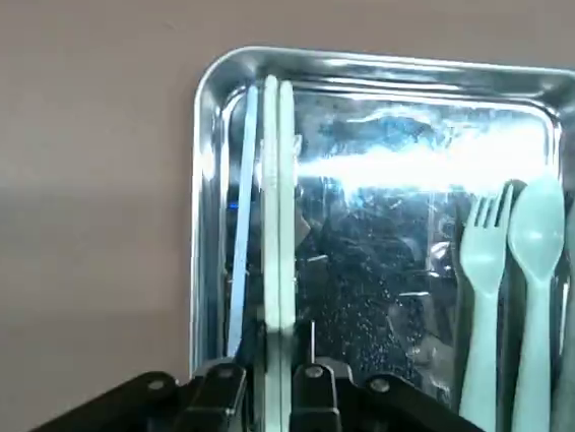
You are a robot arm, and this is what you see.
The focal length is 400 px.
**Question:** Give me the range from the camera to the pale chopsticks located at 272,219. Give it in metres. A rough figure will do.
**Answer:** Looks like 0.15 m.

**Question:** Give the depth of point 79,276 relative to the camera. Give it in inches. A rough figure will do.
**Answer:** About 8 in from the camera.

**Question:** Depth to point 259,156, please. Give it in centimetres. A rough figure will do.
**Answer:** About 19 cm from the camera.

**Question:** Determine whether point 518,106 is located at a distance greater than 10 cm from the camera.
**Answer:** yes

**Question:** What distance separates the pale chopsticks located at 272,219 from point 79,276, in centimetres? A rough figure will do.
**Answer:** I get 11 cm.

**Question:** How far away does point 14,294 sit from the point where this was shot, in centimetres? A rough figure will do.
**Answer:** Point 14,294 sits about 19 cm away.

